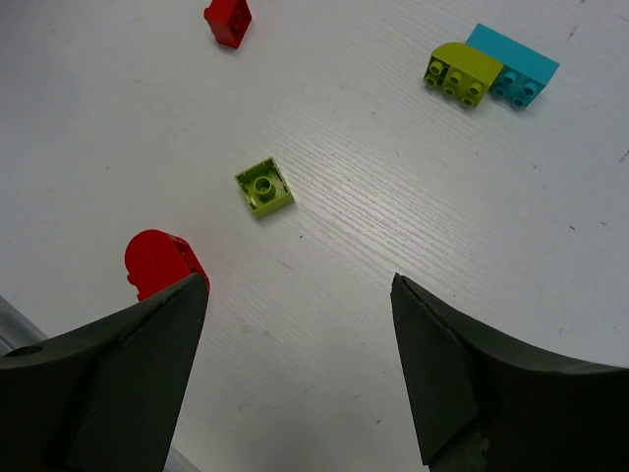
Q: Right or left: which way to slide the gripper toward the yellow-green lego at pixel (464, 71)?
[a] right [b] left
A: a
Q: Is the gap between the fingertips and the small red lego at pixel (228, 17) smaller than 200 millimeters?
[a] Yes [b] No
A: b
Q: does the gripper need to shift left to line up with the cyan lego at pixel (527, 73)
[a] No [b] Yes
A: a
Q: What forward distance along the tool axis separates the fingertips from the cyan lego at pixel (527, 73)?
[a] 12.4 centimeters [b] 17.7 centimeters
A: b
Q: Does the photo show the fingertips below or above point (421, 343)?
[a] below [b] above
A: b
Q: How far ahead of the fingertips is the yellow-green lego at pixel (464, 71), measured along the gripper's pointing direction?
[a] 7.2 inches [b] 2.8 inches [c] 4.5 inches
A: a
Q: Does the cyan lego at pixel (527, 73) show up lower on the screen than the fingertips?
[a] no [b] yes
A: a
